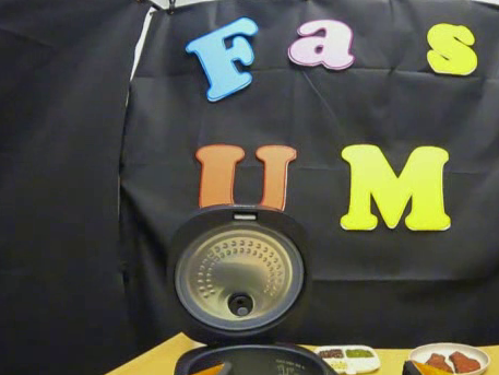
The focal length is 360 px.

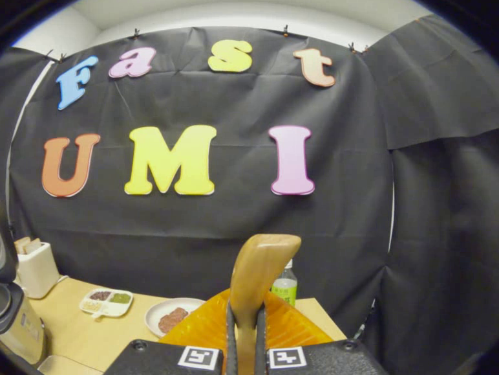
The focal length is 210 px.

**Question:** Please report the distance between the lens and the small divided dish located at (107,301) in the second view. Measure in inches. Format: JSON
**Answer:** {"estimate_in": 15.8}

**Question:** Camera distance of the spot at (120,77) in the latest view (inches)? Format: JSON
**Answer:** {"estimate_in": 26.1}

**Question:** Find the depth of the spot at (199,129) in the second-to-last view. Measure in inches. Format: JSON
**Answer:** {"estimate_in": 44.4}

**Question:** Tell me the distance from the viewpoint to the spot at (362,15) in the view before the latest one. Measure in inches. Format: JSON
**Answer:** {"estimate_in": 42.1}

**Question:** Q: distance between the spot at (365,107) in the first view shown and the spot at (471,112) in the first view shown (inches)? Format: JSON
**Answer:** {"estimate_in": 14.1}

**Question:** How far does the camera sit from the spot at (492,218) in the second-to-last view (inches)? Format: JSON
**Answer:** {"estimate_in": 34.0}

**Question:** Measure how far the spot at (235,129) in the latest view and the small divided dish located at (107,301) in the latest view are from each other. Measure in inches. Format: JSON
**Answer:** {"estimate_in": 31.2}

